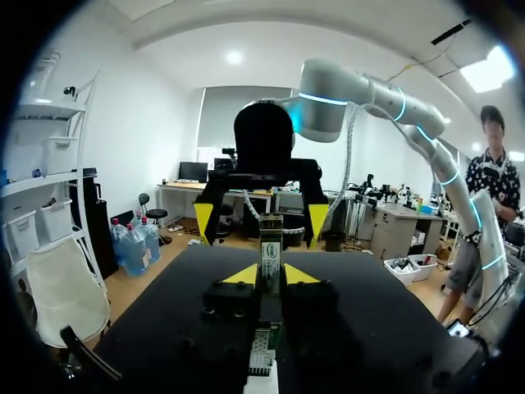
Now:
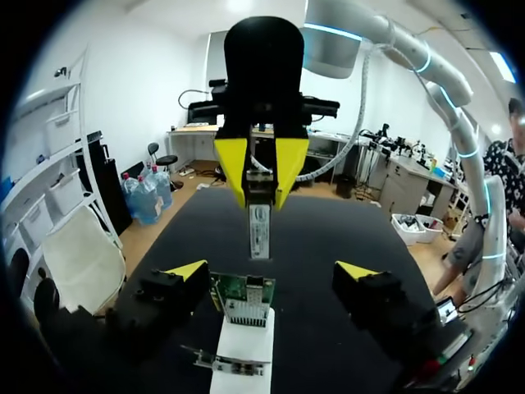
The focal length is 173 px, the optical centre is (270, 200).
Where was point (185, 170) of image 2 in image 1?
[174, 226]
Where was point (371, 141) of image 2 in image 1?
[357, 194]
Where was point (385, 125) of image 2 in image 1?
[370, 175]
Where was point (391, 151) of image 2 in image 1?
[377, 200]
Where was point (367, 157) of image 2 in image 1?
[354, 210]
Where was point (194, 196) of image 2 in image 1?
[186, 249]
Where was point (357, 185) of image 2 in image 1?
[346, 239]
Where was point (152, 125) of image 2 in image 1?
[144, 174]
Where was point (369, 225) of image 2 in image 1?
[363, 272]
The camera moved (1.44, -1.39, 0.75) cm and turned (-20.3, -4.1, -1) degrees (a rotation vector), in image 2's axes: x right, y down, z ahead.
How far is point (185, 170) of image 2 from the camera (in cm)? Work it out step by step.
In image 1: (174, 226)
Lens distortion: too large to triangulate
Depth ≈ 268.2 cm
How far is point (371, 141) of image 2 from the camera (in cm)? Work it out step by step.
In image 1: (357, 194)
Lens distortion: too large to triangulate
Depth ≈ 200.3 cm
